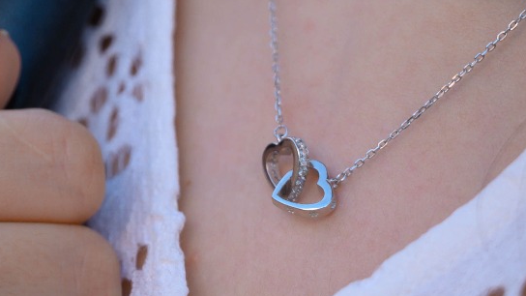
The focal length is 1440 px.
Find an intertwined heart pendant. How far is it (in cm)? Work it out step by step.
Pixel: (297, 178)
Opposite edges: (272, 143), (324, 216)
Span in pixels = √((324 − 272)² + (216 − 143)²) = 90 px
Physical span ≈ 1.6 cm
Distance = focal length × physical span ÷ span in pixels = 1440 × 1.6 ÷ 90 = 25.6 cm
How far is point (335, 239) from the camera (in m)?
0.243
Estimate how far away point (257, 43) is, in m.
0.278
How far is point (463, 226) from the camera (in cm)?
22.8
